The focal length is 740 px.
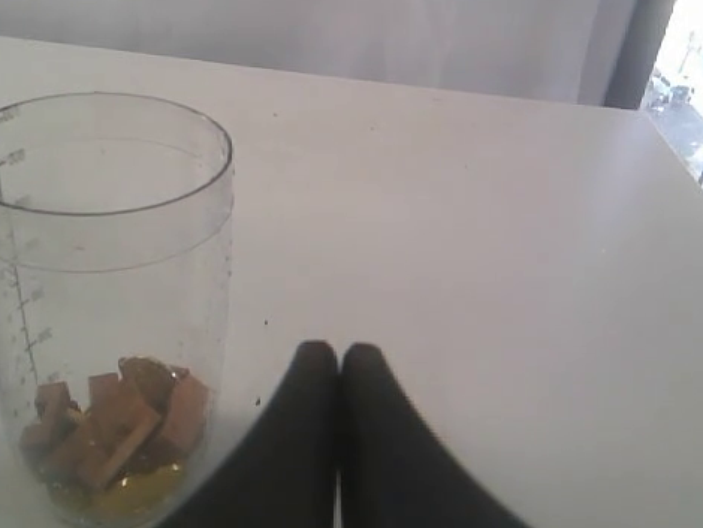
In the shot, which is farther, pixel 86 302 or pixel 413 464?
pixel 86 302

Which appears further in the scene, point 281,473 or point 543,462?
point 543,462

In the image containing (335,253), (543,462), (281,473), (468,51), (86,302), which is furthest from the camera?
(468,51)

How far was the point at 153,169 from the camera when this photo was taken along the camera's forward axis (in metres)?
0.261

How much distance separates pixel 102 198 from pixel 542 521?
8.47 inches

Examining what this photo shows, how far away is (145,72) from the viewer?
693mm

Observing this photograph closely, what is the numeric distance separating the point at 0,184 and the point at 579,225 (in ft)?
1.305

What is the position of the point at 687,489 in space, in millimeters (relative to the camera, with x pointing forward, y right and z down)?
(333, 145, 97)

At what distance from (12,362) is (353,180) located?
352mm

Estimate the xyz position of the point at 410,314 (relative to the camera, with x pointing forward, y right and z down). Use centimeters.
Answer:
(41.6, 3.3, 2.8)

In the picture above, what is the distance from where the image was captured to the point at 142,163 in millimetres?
260

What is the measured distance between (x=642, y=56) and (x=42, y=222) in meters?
0.715

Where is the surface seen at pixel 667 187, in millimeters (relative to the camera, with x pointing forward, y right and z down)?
(585, 247, -60)

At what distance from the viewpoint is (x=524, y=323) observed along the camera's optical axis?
0.420 metres

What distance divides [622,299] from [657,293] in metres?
0.026

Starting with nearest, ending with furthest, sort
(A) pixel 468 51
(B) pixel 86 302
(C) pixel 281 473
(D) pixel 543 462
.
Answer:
(C) pixel 281 473
(B) pixel 86 302
(D) pixel 543 462
(A) pixel 468 51

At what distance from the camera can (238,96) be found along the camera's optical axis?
0.662 metres

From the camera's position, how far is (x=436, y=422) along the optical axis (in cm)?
34.9

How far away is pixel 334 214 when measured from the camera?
0.501 metres

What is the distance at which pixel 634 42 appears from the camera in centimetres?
75.1

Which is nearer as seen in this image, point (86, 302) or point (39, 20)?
point (86, 302)

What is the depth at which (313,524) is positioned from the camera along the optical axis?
0.071 metres

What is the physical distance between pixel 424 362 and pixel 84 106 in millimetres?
215
